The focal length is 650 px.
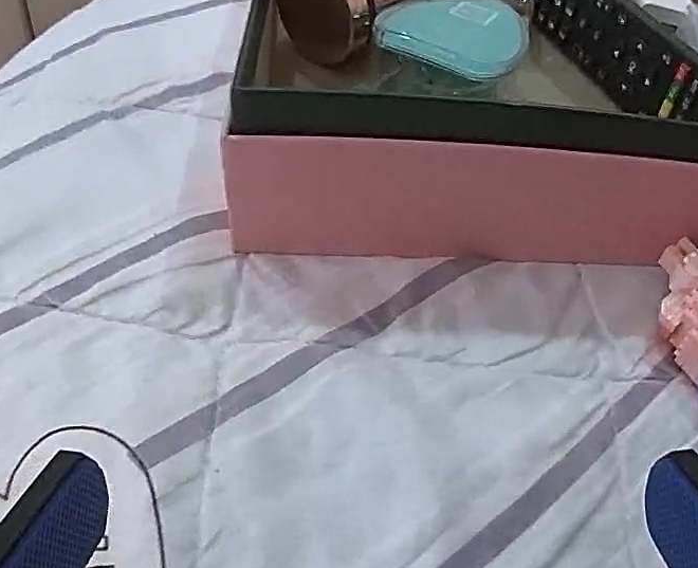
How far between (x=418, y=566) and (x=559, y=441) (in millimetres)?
52

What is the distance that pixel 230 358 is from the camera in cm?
17.4

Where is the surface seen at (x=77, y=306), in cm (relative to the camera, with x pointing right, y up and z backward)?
(-7.9, -0.7, -17.9)

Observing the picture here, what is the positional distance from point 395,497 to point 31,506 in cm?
8.9

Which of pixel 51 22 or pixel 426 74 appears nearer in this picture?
pixel 426 74

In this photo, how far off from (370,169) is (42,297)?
0.340ft

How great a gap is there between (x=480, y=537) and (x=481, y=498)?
1.0cm

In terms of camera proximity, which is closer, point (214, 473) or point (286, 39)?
point (214, 473)

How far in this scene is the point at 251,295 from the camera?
0.19 meters

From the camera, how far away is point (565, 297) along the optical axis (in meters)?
0.20

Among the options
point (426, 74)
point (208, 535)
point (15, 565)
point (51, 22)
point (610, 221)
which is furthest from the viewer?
point (51, 22)

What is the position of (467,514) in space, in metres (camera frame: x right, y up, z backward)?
(0.029, -0.056, -0.151)

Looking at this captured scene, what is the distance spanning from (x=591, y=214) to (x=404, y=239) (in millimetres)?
58

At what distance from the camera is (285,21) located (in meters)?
0.26

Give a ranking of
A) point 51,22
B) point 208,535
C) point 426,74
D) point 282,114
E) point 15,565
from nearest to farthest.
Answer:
point 15,565 < point 208,535 < point 282,114 < point 426,74 < point 51,22

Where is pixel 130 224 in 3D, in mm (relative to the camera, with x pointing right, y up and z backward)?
(-70, 19, -200)

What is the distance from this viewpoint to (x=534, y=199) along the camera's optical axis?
185 mm

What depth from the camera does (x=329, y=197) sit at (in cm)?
18.3

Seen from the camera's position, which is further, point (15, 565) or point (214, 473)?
point (214, 473)

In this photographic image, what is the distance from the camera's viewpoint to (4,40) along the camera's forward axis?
101.1 cm

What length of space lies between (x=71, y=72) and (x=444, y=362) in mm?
199

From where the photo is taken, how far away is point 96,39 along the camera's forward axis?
0.884ft

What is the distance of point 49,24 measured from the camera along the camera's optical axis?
42.73 inches
